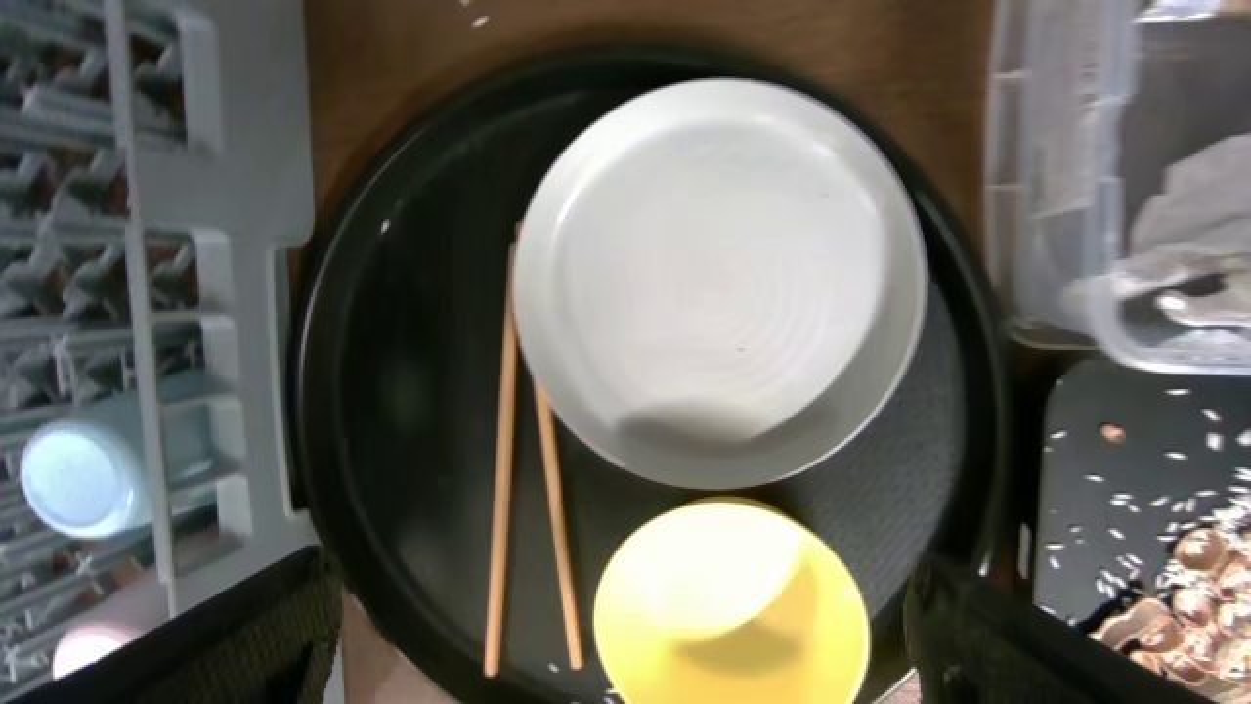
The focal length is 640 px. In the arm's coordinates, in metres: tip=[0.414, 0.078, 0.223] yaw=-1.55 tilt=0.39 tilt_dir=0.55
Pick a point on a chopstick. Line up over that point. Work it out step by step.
Chopstick: pixel (511, 329)
Going straight down, the gripper lands at: (713, 378)
Gap right in the picture ≈ -0.106 m
Gap up in the picture ≈ 0.022 m
Picture right, in the arm's axes = (cos(yaw), sin(yaw)) = (cos(-1.55), sin(-1.55)) = (0.021, -1.000)
Picture up, in the arm's axes = (-sin(yaw), cos(yaw)) = (1.000, 0.021)
Move = gap right × picture right + gap up × picture up = -0.106 × (0.021, -1.000) + 0.022 × (1.000, 0.021) = (0.020, 0.106) m
Goal = tip + move = (0.414, 0.078) + (0.020, 0.106) = (0.434, 0.184) m
Distance to move = √(0.020² + 0.106²) = 0.108 m
Lined up before the move (within 0.02 m)? 0.108 ≥ 0.02, so no
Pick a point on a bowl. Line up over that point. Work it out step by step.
Bowl: pixel (732, 615)
Going straight down, the gripper lands at: (713, 378)
Gap right in the picture ≈ 0.012 m
Gap up in the picture ≈ -0.122 m
Picture right, in the arm's axes = (cos(yaw), sin(yaw)) = (cos(-1.55), sin(-1.55)) = (0.021, -1.000)
Picture up, in the arm's axes = (-sin(yaw), cos(yaw)) = (1.000, 0.021)
Move = gap right × picture right + gap up × picture up = 0.012 × (0.021, -1.000) + (-0.122) × (1.000, 0.021) = (-0.122, -0.015) m
Goal = tip + move = (0.414, 0.078) + (-0.122, -0.015) = (0.292, 0.063) m
Distance to move = √((-0.122)² + (-0.015)²) = 0.123 m
Lined up before the move (within 0.02 m)? 0.123 ≥ 0.02, so no
